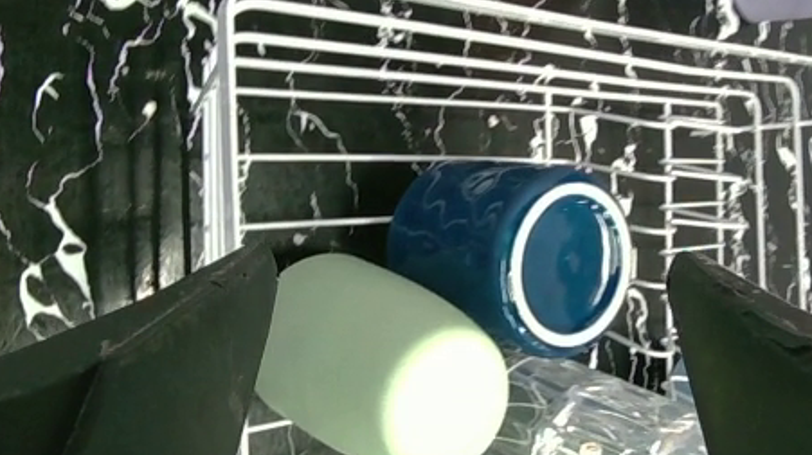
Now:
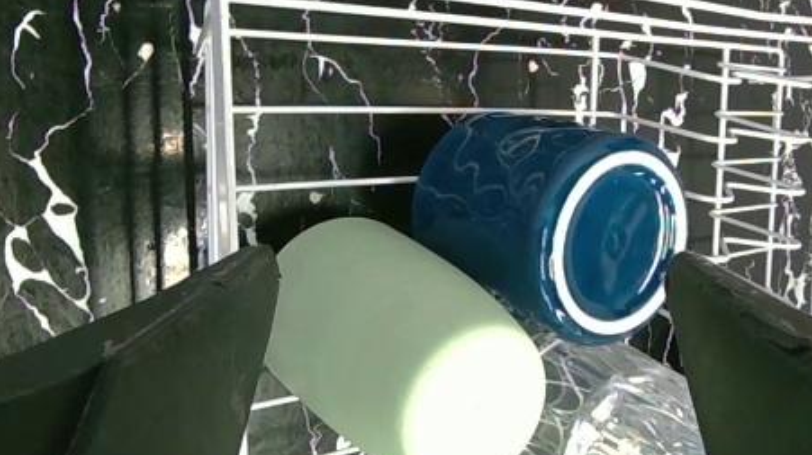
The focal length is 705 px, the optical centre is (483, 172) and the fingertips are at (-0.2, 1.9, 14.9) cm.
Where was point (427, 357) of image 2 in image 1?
[404, 353]
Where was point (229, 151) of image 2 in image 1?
[228, 187]
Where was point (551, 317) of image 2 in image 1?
[514, 333]
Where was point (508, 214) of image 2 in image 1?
[472, 244]
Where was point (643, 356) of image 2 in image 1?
[597, 372]
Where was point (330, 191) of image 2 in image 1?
[313, 232]
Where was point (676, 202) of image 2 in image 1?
[619, 227]
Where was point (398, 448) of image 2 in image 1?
[380, 438]
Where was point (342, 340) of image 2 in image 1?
[328, 350]
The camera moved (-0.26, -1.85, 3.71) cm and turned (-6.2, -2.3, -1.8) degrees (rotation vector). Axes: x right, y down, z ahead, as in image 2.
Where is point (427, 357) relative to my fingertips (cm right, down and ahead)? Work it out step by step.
Match in image 1: (404, 353)
Lens distortion: small
Without the rotation = (404, 353) rotated by (6.2, 2.3, 1.8) degrees = (430, 271)
Shift in y = 271 - 357 = -86 px
Pixels from centre = 271 - 172 = 99 px
Depth = (focal length · move down - pixels from centre · move ahead) / shift = (705 · (-1.85) - 99 · 3.71) / (-86) = (-1304.25 - 367.29) / (-86) = -1671.54 / (-86) = 19.4 cm
Right of the camera = (x - centre x) · depth / focal length = (427 - 483) · 19.4 / 705 = -1.5 cm
Down from the camera = (y - centre y) · depth / focal length = (357 - 172) · 19.4 / 705 = 5.1 cm
From the fingertips = (right, down, depth) - fingertips = (-1.5, 5.1, 19.4) - (-0.2, 1.9, 14.9) = (-1.3, 3.2, 4.5) cm
Between the fingers? no
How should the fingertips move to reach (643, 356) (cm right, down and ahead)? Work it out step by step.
Match in image 1: (597, 372)
Lens distortion: small
Without the rotation = (597, 372) rotated by (6.2, 2.3, 1.8) degrees = (618, 297)
Shift in y = 297 - 356 = -59 px
Pixels from centre = 297 - 172 = 125 px
Depth = (focal length · move down - pixels from centre · move ahead) / shift = (705 · (-1.85) - 125 · 3.71) / (-59) = (-1304.25 - 463.75) / (-59) = -1768 / (-59) = 30.0 cm
Right of the camera = (x - centre x) · depth / focal length = (643 - 483) · 30.0 / 705 = 6.8 cm
Down from the camera = (y - centre y) · depth / focal length = (356 - 172) · 30.0 / 705 = 7.8 cm
From the fingertips = (right, down, depth) - fingertips = (6.8, 7.8, 30.0) - (-0.2, 1.9, 14.9) = (7.0, 5.9, 15.1) cm
Between the fingers? no
